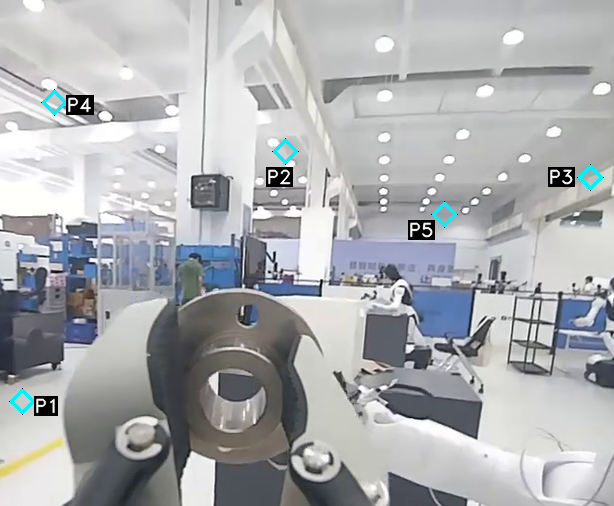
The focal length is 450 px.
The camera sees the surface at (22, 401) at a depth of 11 ft.
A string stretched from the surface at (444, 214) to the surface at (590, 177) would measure 7 ft.
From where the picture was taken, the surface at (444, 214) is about 23 ft away.
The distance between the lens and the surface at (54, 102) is 20 ft.
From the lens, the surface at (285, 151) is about 22 ft away.
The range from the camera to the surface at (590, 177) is 23 ft.
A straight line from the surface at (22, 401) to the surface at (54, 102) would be 15 ft long.
